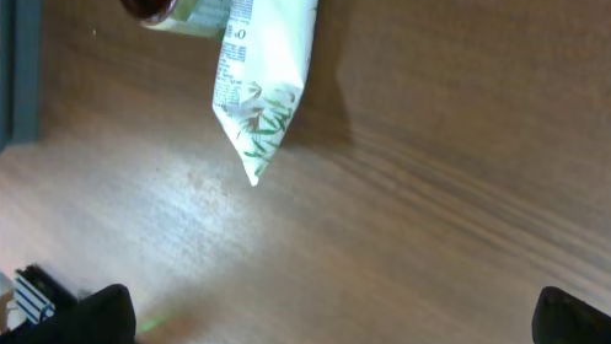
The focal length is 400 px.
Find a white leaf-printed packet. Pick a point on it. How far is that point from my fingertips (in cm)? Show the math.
Where the fingertips would meet: at (328, 308), depth ≈ 9.5 cm
White leaf-printed packet: at (268, 38), depth ≈ 26.7 cm
Ahead = object depth - fingertip depth = 26.7 - 9.5 = 17.2 cm
Right of the fingertips ≈ -4.1 cm
Down from the fingertips ≈ -11.8 cm
Straight-line distance = √(ahead² + right² + down²) = √(17.2² + (-4.1)² + (-11.8)²) = 21.3 cm
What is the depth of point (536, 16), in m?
0.227
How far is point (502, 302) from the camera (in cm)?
26.2
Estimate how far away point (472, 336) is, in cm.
27.5
